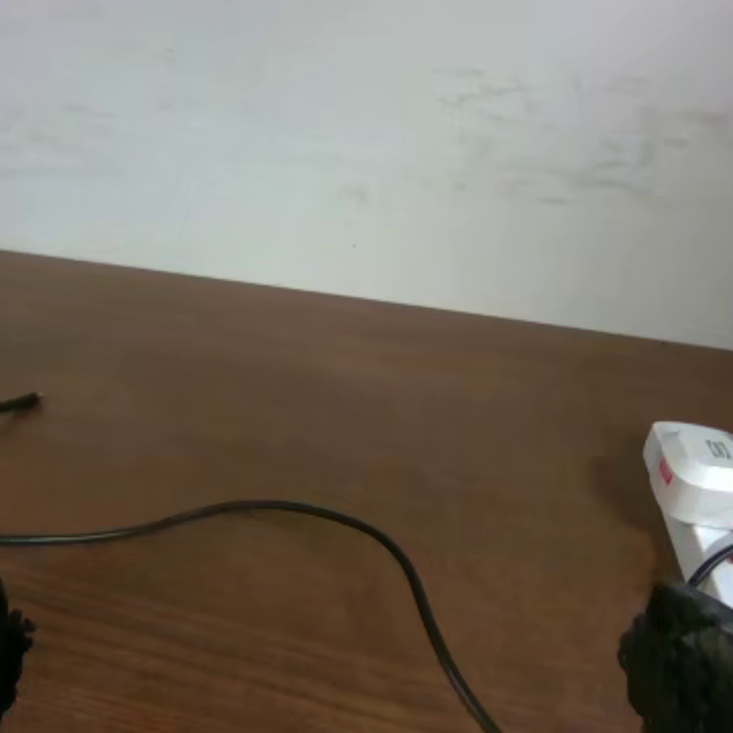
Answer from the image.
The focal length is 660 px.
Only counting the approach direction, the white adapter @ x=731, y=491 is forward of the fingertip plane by eight inches.
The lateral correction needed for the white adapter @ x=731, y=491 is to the right.
